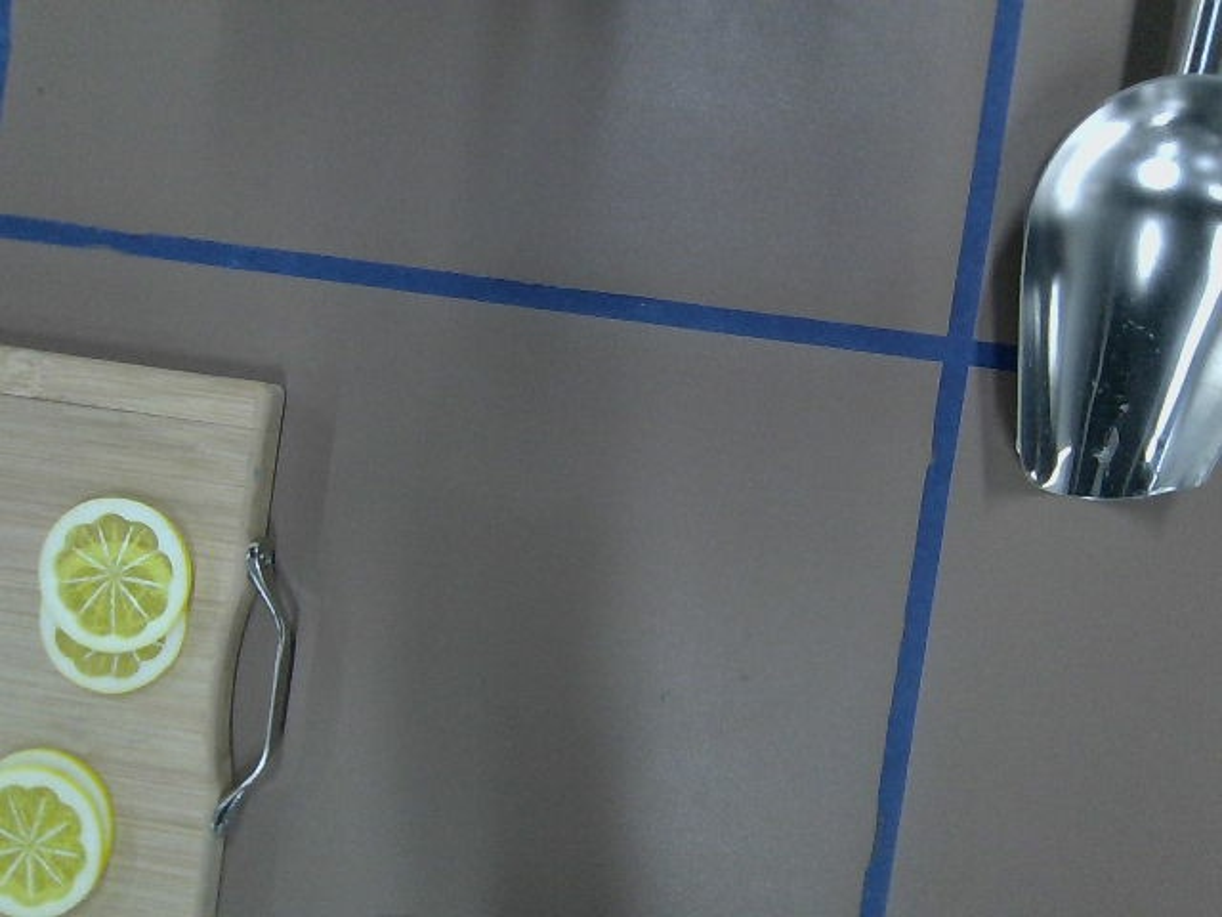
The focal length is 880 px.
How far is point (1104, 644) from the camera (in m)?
0.336
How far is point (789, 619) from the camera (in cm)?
34.3
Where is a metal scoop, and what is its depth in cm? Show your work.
Location: (1127, 325)
Edge pixels: (1119, 94), (1119, 497)
Apparent size = 497 - 94 = 403 px
Physical size ≈ 14.1 cm
Depth = focal length · physical size / apparent size = 880 · 14.1 / 403 = 30.8 cm
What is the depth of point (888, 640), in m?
0.341
